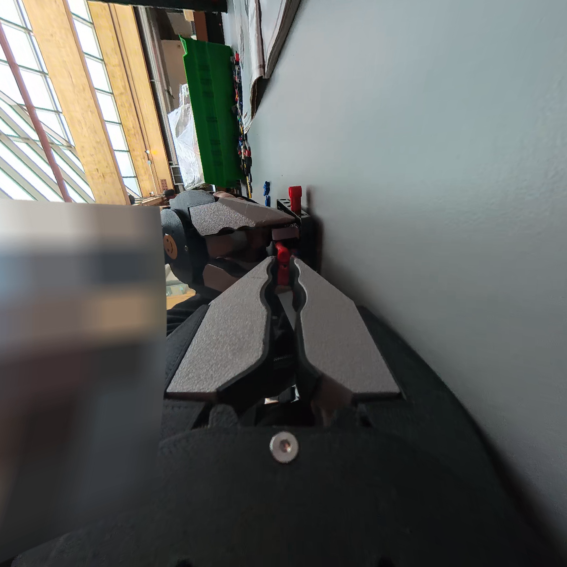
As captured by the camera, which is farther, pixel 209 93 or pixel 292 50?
pixel 209 93

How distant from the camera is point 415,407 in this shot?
61 millimetres

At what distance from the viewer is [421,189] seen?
6.6 centimetres

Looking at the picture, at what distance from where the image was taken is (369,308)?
0.335ft

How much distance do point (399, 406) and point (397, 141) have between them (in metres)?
0.076

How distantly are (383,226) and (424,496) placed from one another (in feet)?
0.240

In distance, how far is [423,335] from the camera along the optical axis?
0.073m

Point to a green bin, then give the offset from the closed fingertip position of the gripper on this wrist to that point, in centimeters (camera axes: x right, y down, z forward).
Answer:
(211, 116), offset (-16.6, -37.3, 39.9)

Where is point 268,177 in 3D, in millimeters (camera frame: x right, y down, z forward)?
(-19, -134, 300)

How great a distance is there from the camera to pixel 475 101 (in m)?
0.050

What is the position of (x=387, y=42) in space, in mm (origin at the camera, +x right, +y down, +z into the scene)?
(31, -72, 71)

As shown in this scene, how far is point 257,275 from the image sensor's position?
115mm

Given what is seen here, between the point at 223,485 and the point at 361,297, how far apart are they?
85mm

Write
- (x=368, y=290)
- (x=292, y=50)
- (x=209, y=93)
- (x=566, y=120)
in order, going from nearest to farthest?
(x=566, y=120)
(x=368, y=290)
(x=292, y=50)
(x=209, y=93)

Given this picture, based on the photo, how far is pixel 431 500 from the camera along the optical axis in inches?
1.69

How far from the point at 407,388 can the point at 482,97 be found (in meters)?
0.069

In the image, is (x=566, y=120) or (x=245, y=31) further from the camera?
(x=245, y=31)

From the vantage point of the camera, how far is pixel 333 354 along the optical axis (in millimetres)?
75
